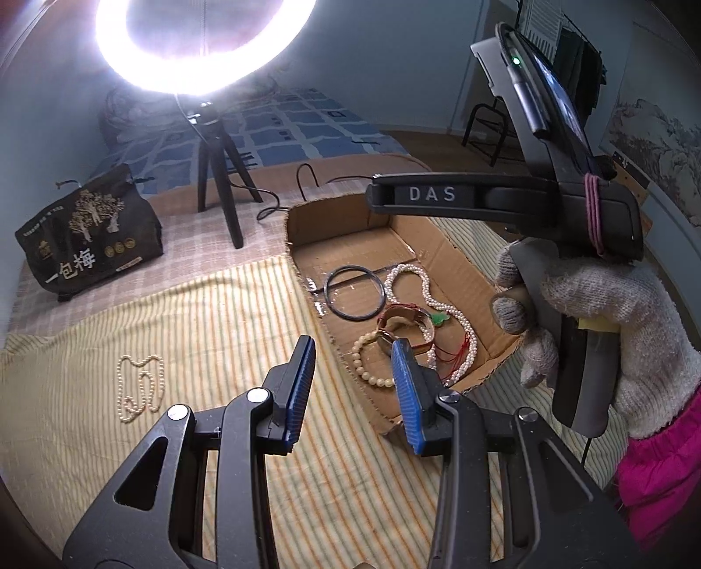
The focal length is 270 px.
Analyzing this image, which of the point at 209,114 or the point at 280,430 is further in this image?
the point at 209,114

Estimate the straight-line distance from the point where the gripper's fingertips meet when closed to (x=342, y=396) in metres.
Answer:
0.133

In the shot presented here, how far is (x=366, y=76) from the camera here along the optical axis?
4.501ft

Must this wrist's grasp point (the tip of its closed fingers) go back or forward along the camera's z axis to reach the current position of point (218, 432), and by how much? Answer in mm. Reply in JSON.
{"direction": "back", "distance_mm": 69}

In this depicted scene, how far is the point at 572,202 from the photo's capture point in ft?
0.245

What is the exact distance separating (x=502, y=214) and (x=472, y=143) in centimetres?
210.1

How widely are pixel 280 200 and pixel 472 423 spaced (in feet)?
1.435

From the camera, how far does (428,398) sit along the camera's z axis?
0.074 metres

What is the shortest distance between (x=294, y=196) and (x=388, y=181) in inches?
14.17

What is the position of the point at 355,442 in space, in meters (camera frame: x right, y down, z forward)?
(0.005, 0.149, 0.209)

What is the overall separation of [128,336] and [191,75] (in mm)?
316

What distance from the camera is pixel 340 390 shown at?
24.1 cm

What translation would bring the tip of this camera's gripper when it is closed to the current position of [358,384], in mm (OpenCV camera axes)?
(6, 47, 61)

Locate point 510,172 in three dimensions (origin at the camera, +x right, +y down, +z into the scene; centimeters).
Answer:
(111.9, -72.4, 155.6)

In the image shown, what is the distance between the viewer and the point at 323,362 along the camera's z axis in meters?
0.259

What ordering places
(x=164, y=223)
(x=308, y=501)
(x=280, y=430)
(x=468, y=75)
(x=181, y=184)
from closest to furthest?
(x=280, y=430) < (x=308, y=501) < (x=164, y=223) < (x=181, y=184) < (x=468, y=75)

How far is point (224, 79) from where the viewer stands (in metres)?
0.230

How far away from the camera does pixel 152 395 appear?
0.202 meters

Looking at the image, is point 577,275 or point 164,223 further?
point 164,223

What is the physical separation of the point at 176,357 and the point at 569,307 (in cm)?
32.4

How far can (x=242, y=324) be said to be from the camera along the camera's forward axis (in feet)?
0.901

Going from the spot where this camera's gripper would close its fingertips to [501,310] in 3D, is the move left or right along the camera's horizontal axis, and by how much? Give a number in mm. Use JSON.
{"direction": "right", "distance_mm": 75}

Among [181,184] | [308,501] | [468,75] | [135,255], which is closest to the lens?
[308,501]

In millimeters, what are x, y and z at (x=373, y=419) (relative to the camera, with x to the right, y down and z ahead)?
(19, 120, 203)

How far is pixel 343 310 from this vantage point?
297 millimetres

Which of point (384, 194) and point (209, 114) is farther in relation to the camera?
point (209, 114)

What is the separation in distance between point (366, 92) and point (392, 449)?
1.846 m
